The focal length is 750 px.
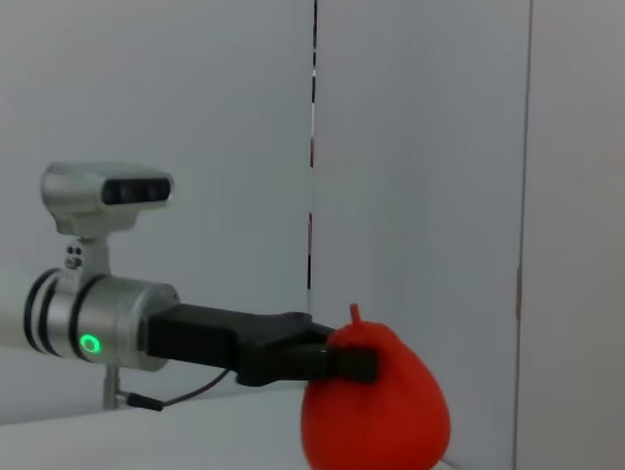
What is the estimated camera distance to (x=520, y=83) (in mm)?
675

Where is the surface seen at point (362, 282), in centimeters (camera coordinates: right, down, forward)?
(6.1, 5.9, 92.2)

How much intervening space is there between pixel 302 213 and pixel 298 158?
0.075 m

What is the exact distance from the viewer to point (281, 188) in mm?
1012

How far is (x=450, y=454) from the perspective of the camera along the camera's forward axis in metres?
0.780

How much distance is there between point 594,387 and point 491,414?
133mm

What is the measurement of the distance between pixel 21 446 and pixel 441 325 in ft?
1.485

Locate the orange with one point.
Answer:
(374,415)

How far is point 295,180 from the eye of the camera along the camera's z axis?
1020mm

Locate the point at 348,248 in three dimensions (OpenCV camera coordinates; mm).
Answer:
(46, 17, 950)

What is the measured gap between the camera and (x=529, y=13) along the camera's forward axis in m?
0.661

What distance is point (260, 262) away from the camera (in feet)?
3.318

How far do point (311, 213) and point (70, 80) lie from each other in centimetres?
35.3

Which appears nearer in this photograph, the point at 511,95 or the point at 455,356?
the point at 511,95

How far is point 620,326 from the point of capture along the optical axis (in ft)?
1.933

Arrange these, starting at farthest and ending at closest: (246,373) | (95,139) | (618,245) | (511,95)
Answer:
(95,139)
(511,95)
(618,245)
(246,373)

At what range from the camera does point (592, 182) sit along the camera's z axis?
607 mm

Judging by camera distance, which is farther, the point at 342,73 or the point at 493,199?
the point at 342,73
